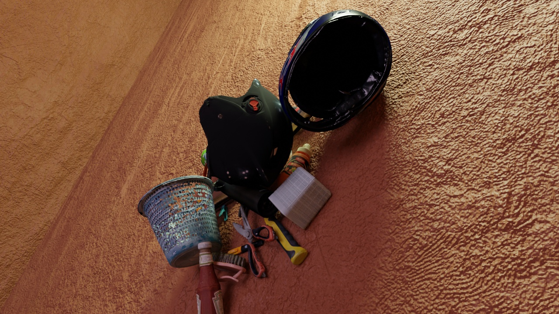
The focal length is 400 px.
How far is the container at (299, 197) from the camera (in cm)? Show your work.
Edges: (316, 179), (284, 215)
Physical span across the line of sight: about 11.7 cm
Apparent span = sqrt((316 - 284)^2 + (215 - 179)^2) = 48 px
Distance = focal length * physical span / apparent span = 400 * 11.7 / 48 = 97.5 cm
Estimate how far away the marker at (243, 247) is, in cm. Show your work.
Edges: (227, 253), (264, 241)
Physical span across the line of sight: about 10.1 cm
Apparent span = sqrt((264 - 227)^2 + (253 - 241)^2) = 39 px
Distance = focal length * physical span / apparent span = 400 * 10.1 / 39 = 103.6 cm
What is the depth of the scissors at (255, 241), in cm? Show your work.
Edges: (241, 206), (265, 277)
Physical span across the line of sight: about 19.1 cm
Apparent span = sqrt((265 - 241)^2 + (277 - 206)^2) = 75 px
Distance = focal length * physical span / apparent span = 400 * 19.1 / 75 = 101.9 cm
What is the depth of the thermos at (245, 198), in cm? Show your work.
Edges: (217, 180), (276, 212)
Physical span across the line of sight: about 18.1 cm
Apparent span = sqrt((276 - 217)^2 + (212 - 180)^2) = 67 px
Distance = focal length * physical span / apparent span = 400 * 18.1 / 67 = 108.1 cm
